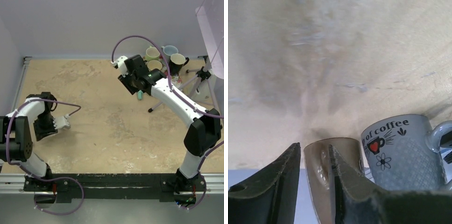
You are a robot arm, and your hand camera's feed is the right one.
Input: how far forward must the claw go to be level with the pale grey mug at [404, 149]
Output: 0.011 m
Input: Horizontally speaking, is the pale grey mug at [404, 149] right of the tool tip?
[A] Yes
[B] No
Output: [A] Yes
